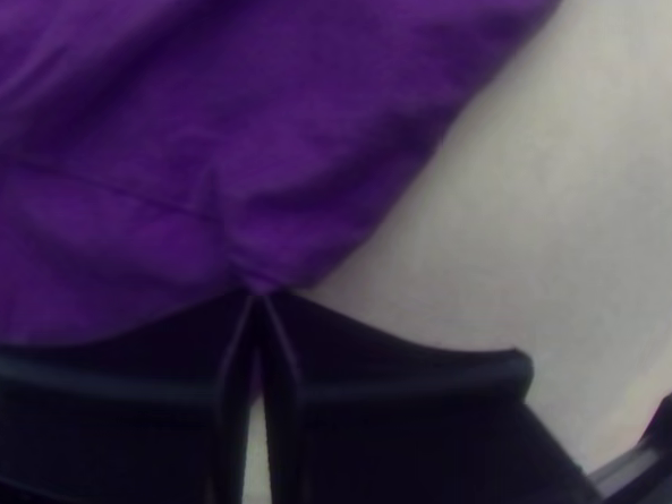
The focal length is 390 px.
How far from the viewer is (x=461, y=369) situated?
0.145 feet

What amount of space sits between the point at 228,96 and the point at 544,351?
0.15 metres

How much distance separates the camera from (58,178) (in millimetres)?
108

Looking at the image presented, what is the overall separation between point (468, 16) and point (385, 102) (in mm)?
34

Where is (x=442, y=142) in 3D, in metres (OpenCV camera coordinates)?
(0.033, -0.032, 0.111)

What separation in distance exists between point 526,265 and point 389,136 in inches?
2.75

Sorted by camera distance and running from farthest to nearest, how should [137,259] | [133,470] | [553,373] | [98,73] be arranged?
[553,373]
[137,259]
[98,73]
[133,470]

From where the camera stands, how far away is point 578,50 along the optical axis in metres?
0.10

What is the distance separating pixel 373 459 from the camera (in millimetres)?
39

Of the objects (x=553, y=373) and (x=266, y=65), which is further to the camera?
(x=553, y=373)

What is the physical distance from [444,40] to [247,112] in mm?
58

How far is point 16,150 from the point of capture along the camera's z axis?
0.10m

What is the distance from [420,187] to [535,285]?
5.7cm

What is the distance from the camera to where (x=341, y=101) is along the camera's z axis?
95 millimetres

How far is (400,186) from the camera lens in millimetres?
112

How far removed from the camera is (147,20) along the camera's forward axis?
0.08m

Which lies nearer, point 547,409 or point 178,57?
point 178,57

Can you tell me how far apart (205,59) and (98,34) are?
1.36 inches

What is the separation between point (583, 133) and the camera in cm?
10.8

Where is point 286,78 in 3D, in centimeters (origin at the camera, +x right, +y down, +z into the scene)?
(-1.3, -4.7, 9.7)

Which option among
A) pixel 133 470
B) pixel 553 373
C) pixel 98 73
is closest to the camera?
pixel 133 470

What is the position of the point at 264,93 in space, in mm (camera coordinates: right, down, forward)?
(-19, -43, 99)

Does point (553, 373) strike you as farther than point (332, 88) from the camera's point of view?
Yes
